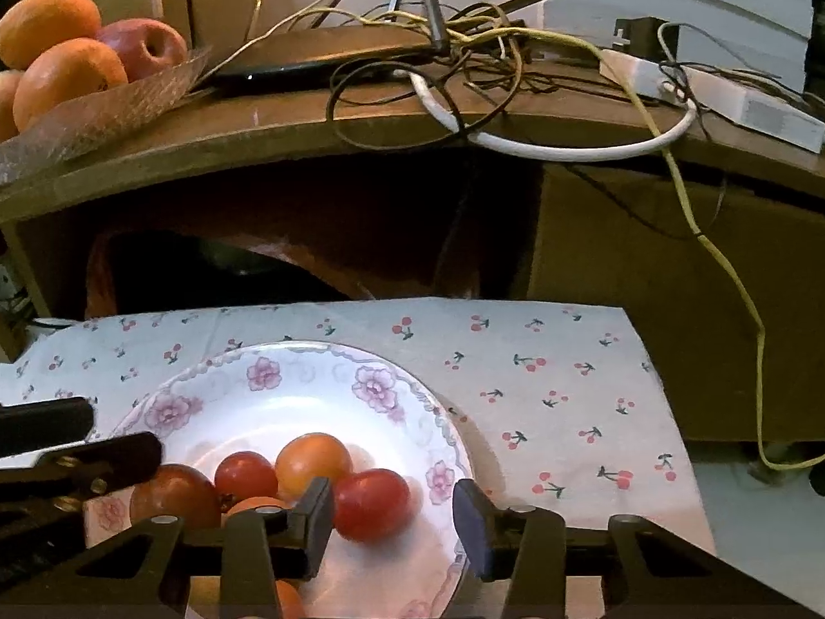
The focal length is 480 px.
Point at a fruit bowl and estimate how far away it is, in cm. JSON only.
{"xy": [82, 124], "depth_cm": 20.9}
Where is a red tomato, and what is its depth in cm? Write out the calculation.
Location: (371, 502)
Edges: (367, 471), (376, 541)
Span in pixels = sqrt((376 - 367)**2 + (541 - 471)**2) = 71 px
Real span ~ 2.9 cm
Depth = focal length * real span / span in pixels = 480 * 2.9 / 71 = 19.6 cm
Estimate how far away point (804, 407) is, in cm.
31.8
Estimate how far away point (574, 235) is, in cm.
27.4
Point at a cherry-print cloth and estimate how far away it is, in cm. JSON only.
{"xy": [554, 397], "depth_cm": 24.7}
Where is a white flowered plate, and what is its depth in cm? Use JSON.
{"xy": [257, 397], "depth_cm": 24.5}
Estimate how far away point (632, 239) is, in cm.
26.5
